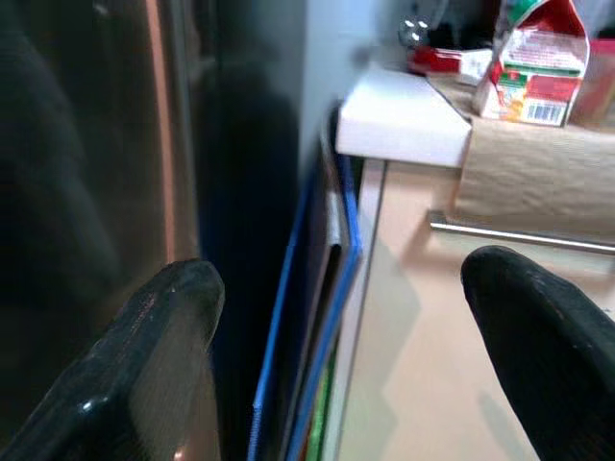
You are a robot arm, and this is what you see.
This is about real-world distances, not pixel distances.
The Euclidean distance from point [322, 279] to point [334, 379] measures 0.230m.
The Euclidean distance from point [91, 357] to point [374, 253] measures 0.355m.
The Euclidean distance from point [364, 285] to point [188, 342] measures 0.359m.
